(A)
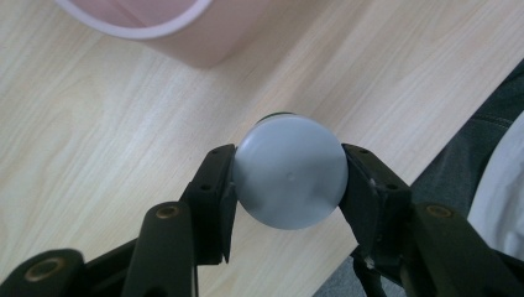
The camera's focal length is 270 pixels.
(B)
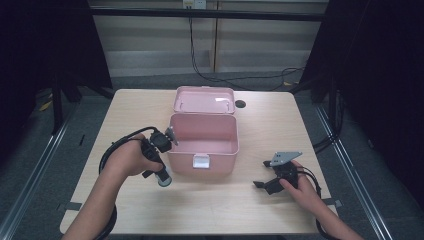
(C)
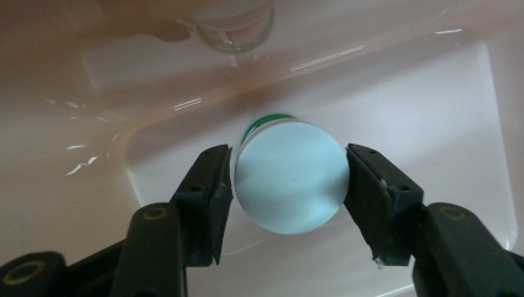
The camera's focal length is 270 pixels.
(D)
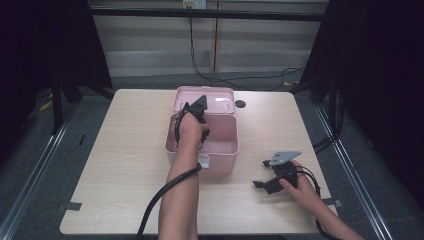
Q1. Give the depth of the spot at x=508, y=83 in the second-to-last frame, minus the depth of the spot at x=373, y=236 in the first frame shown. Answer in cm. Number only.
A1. 7.1

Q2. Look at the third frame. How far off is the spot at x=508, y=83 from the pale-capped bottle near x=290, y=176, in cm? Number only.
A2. 14.9

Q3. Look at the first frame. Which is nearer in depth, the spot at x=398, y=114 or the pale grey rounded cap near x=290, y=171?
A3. pale grey rounded cap near x=290, y=171

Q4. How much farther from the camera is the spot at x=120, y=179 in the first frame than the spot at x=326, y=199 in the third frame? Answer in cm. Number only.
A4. 12.3

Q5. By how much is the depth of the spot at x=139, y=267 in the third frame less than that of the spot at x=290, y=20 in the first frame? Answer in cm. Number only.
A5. 14.4

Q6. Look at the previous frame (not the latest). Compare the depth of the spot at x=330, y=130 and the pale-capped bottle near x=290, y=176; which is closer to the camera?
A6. pale-capped bottle near x=290, y=176

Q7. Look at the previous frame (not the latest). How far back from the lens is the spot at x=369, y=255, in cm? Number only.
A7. 16.0

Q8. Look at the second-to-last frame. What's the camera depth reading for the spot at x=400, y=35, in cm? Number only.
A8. 13.7

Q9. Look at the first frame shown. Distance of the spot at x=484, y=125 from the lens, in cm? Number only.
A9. 31.0

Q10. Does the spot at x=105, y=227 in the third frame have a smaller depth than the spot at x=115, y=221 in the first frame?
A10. yep

